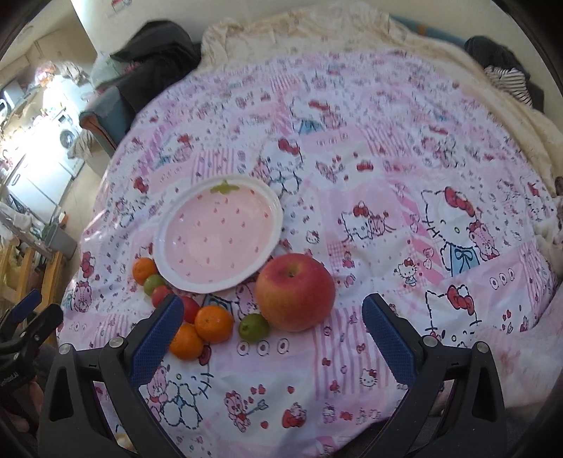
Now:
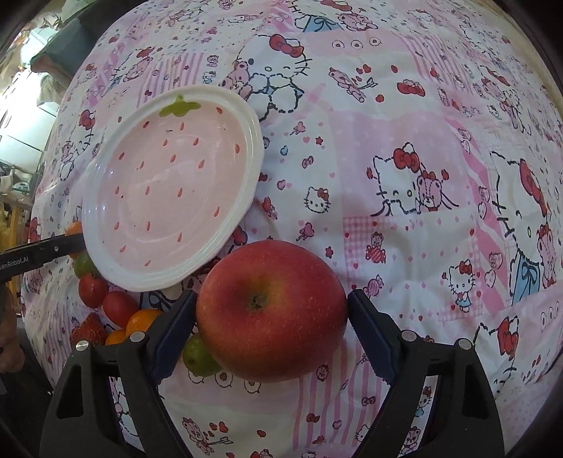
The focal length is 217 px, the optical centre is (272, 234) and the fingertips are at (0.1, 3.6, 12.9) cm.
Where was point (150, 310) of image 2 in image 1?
[213, 306]
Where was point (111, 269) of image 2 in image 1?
[183, 283]
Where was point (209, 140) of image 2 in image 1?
[246, 210]
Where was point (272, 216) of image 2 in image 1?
[289, 248]
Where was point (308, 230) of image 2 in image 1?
[309, 253]
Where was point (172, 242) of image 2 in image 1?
[227, 268]
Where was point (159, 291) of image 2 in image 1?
[218, 296]
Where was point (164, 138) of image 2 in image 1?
[214, 207]
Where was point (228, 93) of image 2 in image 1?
[257, 181]
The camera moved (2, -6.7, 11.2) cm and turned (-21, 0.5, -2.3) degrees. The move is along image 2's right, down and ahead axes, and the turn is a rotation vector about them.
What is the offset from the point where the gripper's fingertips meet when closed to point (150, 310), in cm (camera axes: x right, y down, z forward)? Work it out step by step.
In image 1: (213, 306)
Lens distortion: too large to triangulate
Estimated depth ≈ 13.5 cm
Right of the camera ≈ -9.0 cm
Down from the camera ≈ 5.6 cm
From the fingertips = (right, down, depth) - fingertips = (-9.0, 5.6, 13.5) - (0.1, 3.6, 12.9) = (-9.1, 2.0, 0.6) cm
Between the fingers? no
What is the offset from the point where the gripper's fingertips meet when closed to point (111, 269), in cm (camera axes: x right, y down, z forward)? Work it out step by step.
In image 1: (183, 283)
Lens distortion: too large to triangulate
Estimated depth ≈ 14.5 cm
Right of the camera ≈ -13.7 cm
Down from the camera ≈ 3.0 cm
From the fingertips = (right, down, depth) - fingertips = (-13.7, 3.0, 14.5) - (0.1, 3.6, 12.9) = (-13.8, -0.6, 1.6) cm
Between the fingers? no
